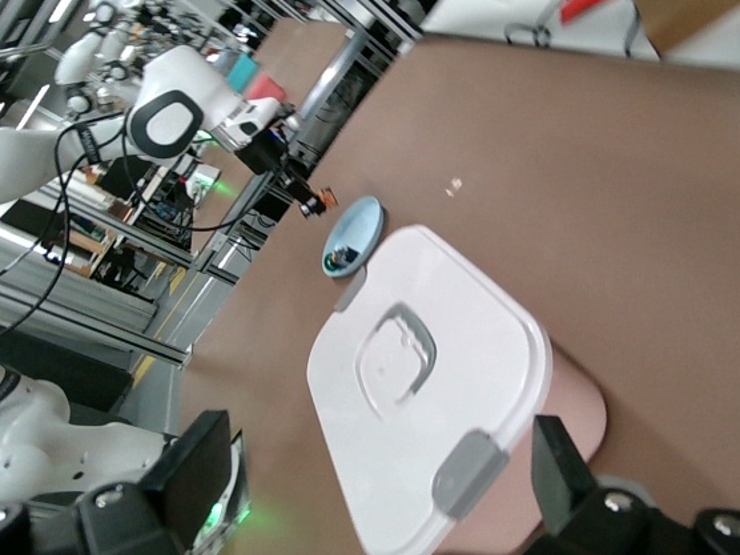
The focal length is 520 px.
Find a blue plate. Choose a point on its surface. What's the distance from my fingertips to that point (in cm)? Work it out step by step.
Where the fingertips would meet: at (385, 425), depth ≈ 16.4 cm
Blue plate: at (358, 228), depth ≈ 105.4 cm
Forward = object depth − fingertip depth = 105.4 − 16.4 = 89.0 cm
Right of the fingertips ≈ -11.4 cm
Down from the fingertips ≈ -7.9 cm
Straight-line distance = √(forward² + right² + down²) = √(89.0² + (-11.4)² + (-7.9)²) = 90.1 cm
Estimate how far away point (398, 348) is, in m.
0.510
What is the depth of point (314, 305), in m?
1.060
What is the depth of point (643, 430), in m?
0.454
